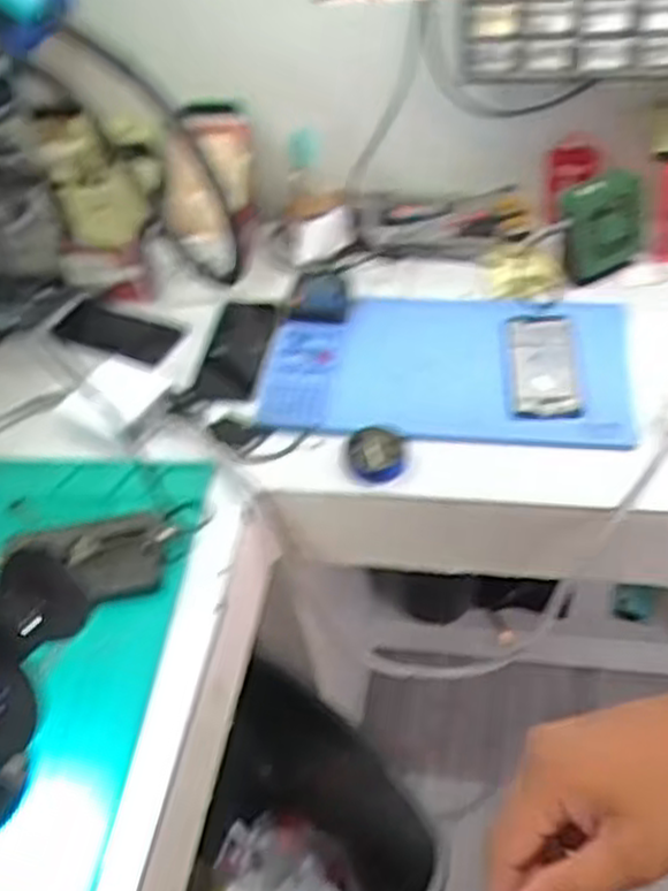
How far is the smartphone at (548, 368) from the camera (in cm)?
92.6
